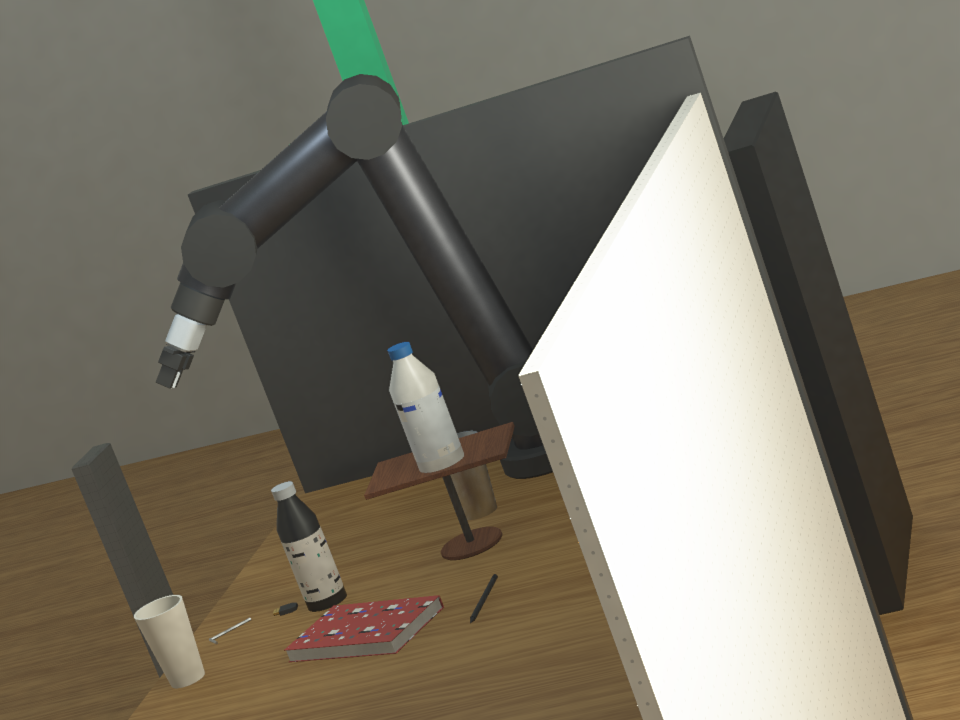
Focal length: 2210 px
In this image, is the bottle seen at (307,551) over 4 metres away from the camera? No
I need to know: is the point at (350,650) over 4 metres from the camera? No
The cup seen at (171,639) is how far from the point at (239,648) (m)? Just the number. 0.12
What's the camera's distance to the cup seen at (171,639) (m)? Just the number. 2.80
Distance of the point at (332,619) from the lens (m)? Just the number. 2.81
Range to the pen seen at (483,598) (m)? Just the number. 2.73
